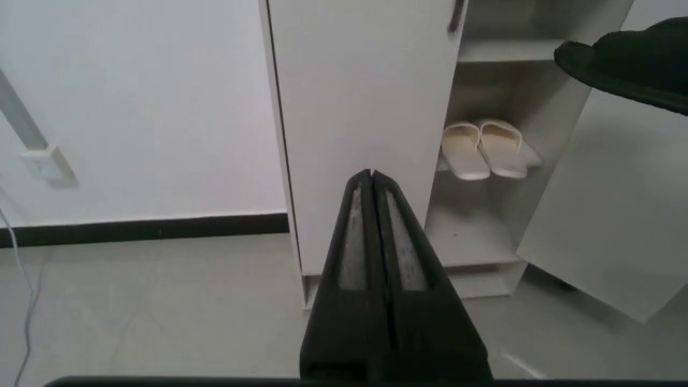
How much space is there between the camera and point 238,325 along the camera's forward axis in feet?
2.584

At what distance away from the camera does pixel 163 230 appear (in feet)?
3.076

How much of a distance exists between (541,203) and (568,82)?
215 millimetres

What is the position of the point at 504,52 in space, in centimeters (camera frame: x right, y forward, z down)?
(24.6, 53.6, -22.4)

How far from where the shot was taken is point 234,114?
2.499 ft

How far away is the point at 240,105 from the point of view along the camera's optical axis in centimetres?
75.0

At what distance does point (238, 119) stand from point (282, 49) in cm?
38.0

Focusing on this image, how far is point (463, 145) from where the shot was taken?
0.683 metres

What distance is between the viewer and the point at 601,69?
0.266 meters

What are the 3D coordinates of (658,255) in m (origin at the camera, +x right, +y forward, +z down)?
(0.503, 0.560, 0.091)

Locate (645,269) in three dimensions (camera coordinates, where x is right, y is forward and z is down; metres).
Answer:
(0.504, 0.584, 0.118)

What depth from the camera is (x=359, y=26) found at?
0.418 metres

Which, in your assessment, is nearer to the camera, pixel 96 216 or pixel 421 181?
pixel 421 181

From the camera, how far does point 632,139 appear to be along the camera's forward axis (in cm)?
51.5

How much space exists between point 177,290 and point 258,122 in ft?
1.485

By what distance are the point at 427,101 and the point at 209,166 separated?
22.06 inches

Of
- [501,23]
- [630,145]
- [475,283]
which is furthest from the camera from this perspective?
[475,283]

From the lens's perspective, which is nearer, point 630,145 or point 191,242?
point 630,145

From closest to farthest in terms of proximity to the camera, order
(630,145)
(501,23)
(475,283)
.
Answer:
(630,145)
(501,23)
(475,283)

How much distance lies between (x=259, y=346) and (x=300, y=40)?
61.7 cm

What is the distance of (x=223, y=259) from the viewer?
0.913 meters

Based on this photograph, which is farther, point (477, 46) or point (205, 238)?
point (205, 238)

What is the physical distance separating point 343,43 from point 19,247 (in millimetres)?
1063
